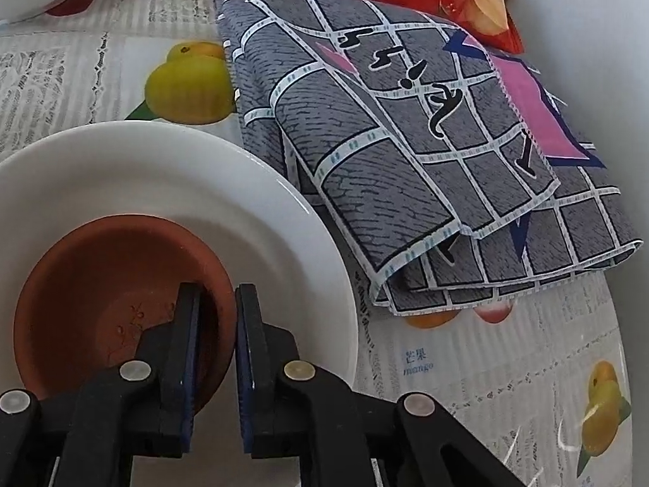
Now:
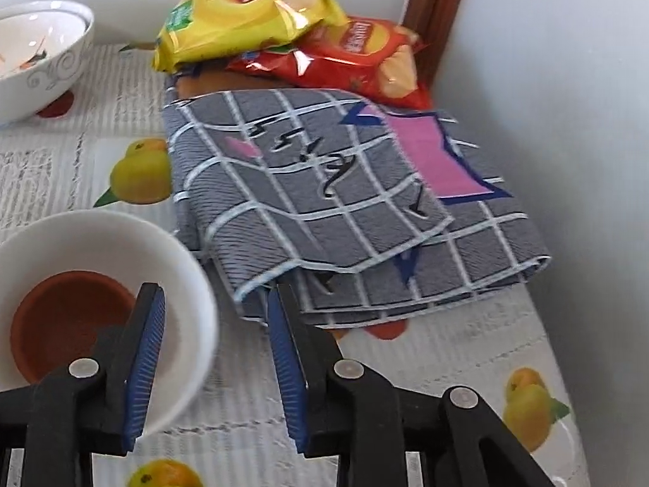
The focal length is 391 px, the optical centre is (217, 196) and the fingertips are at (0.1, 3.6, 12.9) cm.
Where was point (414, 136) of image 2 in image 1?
[514, 80]
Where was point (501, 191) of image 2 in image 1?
[595, 159]
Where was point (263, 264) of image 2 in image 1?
[419, 224]
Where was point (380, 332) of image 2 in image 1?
[488, 315]
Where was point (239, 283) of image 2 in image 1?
[388, 252]
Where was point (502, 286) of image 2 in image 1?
[597, 268]
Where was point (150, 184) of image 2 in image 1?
[200, 100]
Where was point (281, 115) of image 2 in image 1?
[377, 27]
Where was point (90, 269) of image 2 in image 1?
[135, 212]
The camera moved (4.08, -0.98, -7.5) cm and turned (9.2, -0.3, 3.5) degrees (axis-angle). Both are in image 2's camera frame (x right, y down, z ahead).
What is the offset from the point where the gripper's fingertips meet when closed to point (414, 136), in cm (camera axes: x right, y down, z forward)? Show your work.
Same point in image 1: (514, 80)
Lens distortion: too large to triangulate
Estimated depth ≈ 28.5 cm
Right of the camera ≈ 16.0 cm
Down from the camera ≈ -4.9 cm
From the fingertips = (right, down, depth) − fingertips = (16.0, -4.9, 28.5) − (0.1, 3.6, 12.9) = (15.9, -8.5, 15.6) cm
Between the fingers? no
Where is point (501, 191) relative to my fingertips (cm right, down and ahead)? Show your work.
Same point in image 1: (595, 159)
Lens distortion: too large to triangulate
Estimated depth ≈ 25.3 cm
Right of the camera ≈ 22.8 cm
Down from the camera ≈ -0.5 cm
From the fingertips = (right, down, depth) − fingertips = (22.8, -0.5, 25.3) − (0.1, 3.6, 12.9) = (22.7, -4.1, 12.4) cm
Between the fingers? no
